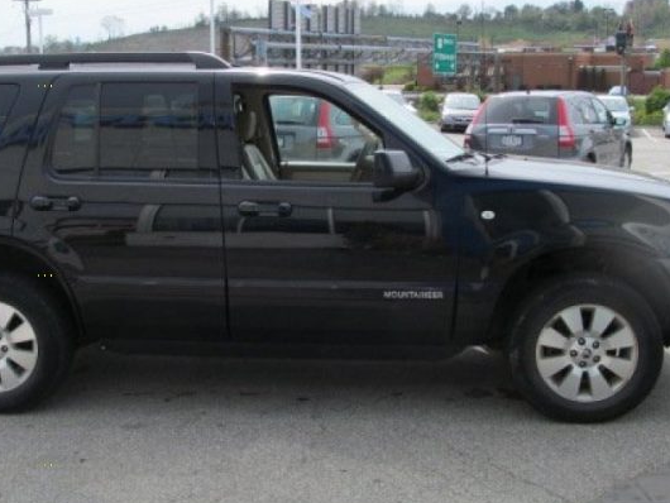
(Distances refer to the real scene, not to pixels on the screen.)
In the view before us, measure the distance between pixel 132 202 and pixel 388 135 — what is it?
142cm

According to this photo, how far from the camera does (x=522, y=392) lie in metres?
5.08

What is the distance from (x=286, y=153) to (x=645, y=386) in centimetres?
256

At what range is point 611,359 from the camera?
16.4 ft

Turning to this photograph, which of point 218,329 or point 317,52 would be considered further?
point 317,52

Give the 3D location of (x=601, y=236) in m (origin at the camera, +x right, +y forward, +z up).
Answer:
(1.37, 4.95, 0.08)

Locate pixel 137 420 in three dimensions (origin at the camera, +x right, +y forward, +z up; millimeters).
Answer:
(-1069, 5120, -911)

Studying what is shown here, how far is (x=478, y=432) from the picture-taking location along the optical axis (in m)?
4.94

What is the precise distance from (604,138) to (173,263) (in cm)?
1190

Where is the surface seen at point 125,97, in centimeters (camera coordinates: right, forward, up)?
(-114, 509, 84)

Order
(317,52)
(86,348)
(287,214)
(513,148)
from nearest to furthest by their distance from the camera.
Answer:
(287,214) < (86,348) < (513,148) < (317,52)

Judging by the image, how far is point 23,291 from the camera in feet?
16.7

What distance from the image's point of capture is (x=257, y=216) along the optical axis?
4.97 m

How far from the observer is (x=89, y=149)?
16.7 feet

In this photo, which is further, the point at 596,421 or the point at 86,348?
the point at 86,348

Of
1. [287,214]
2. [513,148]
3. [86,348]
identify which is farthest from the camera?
[513,148]

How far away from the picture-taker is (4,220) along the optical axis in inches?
198

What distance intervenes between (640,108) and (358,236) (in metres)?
45.8

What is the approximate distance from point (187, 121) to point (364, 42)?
5546cm

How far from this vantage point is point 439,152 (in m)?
5.30

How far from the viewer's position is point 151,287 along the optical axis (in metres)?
5.04

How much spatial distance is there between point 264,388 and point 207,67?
1903mm

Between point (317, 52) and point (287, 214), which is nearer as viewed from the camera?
point (287, 214)
